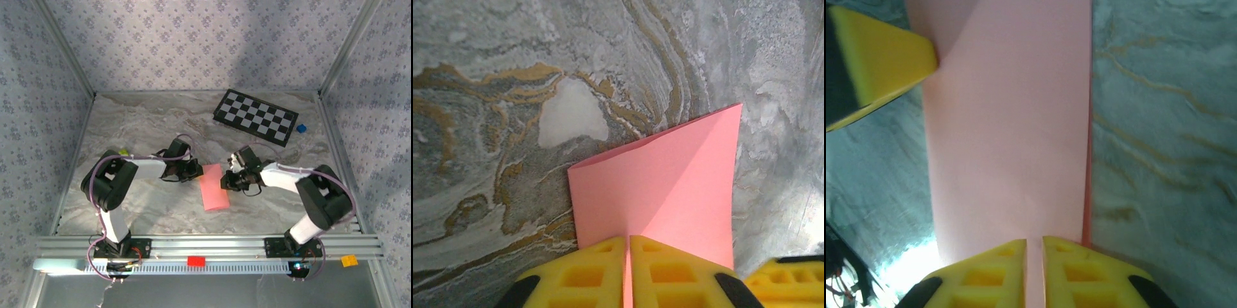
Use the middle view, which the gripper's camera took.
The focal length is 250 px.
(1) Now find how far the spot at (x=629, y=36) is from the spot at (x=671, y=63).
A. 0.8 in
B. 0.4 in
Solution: A
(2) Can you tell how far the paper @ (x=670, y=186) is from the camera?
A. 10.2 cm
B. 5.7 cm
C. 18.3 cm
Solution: A
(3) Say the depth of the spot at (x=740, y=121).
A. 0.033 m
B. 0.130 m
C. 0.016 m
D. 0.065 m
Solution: B
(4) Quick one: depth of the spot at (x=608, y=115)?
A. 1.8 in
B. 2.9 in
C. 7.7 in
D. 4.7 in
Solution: B
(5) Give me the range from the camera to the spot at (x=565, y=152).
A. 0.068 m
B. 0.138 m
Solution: A
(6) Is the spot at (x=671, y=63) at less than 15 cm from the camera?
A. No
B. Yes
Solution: B
